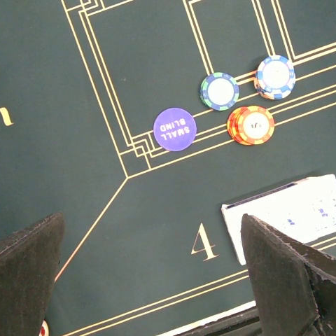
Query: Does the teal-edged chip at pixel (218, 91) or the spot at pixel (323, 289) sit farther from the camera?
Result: the teal-edged chip at pixel (218, 91)
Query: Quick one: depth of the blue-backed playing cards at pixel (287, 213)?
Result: 0.329 meters
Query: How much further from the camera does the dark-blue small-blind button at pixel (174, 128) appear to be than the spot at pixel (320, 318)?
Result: 0.258 meters
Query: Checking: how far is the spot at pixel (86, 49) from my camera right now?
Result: 0.325 meters
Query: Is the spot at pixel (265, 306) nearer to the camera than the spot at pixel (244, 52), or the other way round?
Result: the spot at pixel (265, 306)
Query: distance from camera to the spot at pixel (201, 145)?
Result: 0.338 meters
